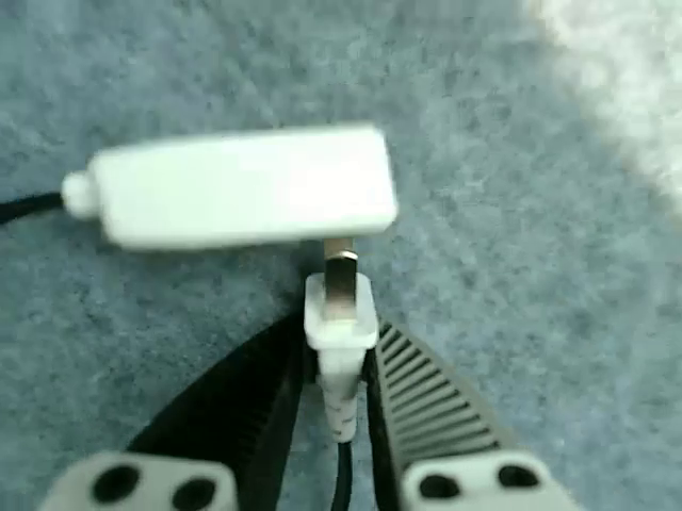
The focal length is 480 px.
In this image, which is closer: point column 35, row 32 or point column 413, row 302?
I'd say point column 35, row 32.
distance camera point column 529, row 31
That's 92 mm.
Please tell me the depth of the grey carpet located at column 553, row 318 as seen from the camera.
Roughly 120 mm.
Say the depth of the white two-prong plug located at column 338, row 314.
Estimated at 104 mm.
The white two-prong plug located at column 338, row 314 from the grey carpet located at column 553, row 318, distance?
Around 55 mm, point to point.
